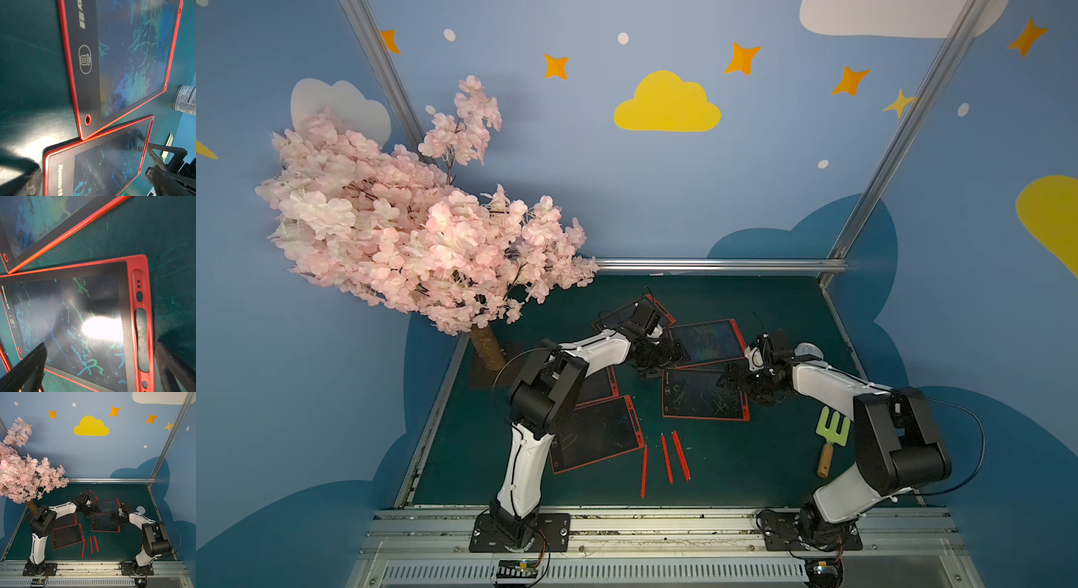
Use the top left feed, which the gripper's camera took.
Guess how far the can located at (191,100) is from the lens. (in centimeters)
27.7 centimetres
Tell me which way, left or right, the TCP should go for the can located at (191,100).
Right
